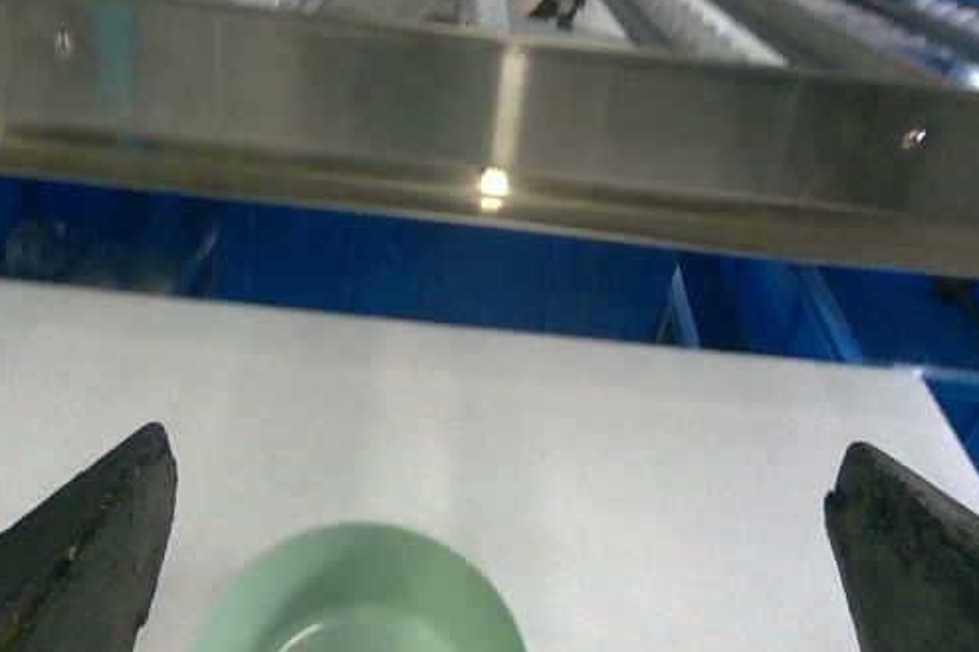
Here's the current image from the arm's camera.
How far left or right of the fingertips is the green bowl located at (355, 643)?
a: 43 mm to the left b: 43 mm to the right

a

Forward gap along the gripper's pointing direction between gripper tips and the green bowl located at (355, 643)?
a: 31 mm b: 63 mm c: 258 mm d: 127 mm

d

What vertical jog, in the gripper's frame, puts the fingertips in line with the green bowl located at (355, 643)?
a: 222 mm down b: 222 mm up

a

